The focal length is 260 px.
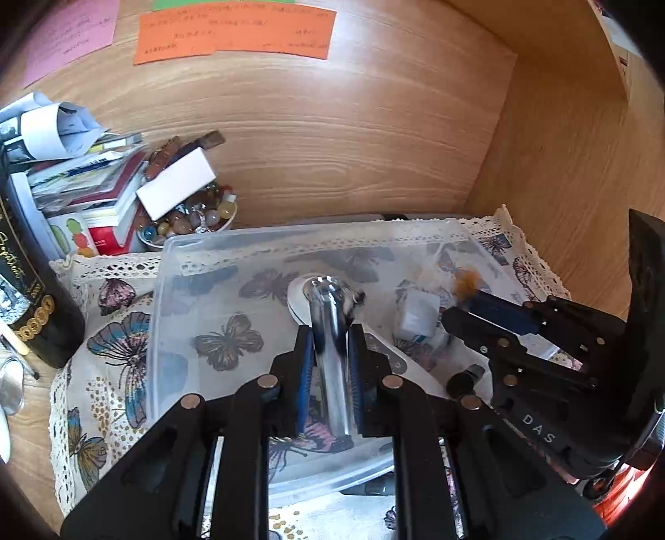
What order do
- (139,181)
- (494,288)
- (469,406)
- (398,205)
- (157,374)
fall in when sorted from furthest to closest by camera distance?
1. (398,205)
2. (494,288)
3. (139,181)
4. (157,374)
5. (469,406)

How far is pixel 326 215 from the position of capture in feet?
1.169

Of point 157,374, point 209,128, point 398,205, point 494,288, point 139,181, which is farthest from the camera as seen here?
point 398,205

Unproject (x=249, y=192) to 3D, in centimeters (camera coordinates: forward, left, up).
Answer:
(29.2, 10.1, 9.3)

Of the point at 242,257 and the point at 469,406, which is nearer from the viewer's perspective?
the point at 469,406

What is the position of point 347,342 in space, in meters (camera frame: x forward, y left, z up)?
(0.106, -0.006, -0.031)

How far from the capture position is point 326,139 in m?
0.280

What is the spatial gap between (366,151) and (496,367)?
0.952 feet

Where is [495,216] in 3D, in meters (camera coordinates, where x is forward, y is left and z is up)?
(0.364, -0.276, 0.088)

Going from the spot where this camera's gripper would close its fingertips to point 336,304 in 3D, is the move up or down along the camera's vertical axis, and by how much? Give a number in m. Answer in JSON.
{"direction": "up", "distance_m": 0.020}

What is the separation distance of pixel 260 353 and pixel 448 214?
408mm

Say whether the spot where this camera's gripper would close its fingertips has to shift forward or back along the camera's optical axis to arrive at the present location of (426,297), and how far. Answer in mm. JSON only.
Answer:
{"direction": "forward", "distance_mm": 67}

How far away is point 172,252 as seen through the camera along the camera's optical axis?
0.143 m

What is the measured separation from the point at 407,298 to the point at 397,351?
0.140 feet

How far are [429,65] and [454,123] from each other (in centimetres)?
10.4

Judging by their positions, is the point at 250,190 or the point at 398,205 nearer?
the point at 250,190

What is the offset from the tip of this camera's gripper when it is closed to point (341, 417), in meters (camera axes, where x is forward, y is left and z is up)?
(-0.026, -0.004, -0.035)

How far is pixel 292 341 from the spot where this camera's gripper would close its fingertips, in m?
0.071

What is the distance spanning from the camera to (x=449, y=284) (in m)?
0.270

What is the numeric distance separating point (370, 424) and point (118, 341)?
0.197 m

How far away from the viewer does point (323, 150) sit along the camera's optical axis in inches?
11.40

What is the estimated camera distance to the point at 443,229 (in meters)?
0.340

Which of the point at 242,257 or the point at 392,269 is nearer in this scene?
the point at 242,257

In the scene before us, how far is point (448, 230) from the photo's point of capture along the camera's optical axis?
344mm

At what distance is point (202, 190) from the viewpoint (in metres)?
0.221

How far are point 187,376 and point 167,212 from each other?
5.70 inches

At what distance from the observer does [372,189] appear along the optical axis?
1.161ft
